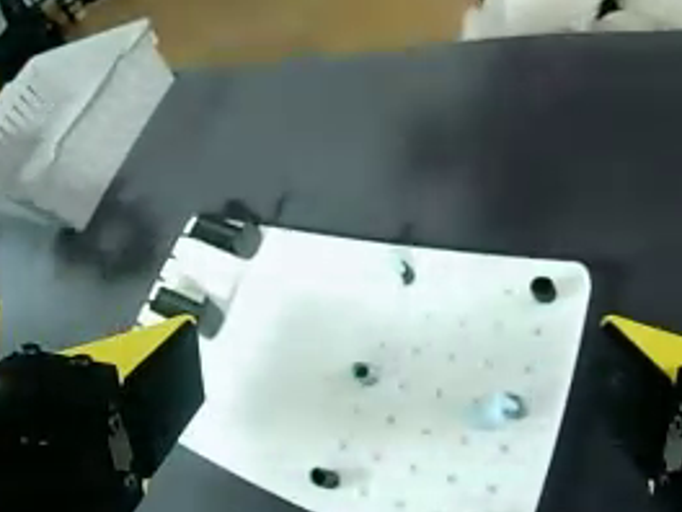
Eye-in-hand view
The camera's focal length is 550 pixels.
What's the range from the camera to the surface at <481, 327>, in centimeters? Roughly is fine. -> 27 cm
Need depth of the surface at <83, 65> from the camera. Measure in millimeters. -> 668 mm
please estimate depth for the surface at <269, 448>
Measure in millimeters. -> 296 mm
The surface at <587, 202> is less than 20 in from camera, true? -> yes
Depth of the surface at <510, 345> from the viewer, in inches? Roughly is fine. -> 10 in
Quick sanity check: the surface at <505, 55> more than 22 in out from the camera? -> no
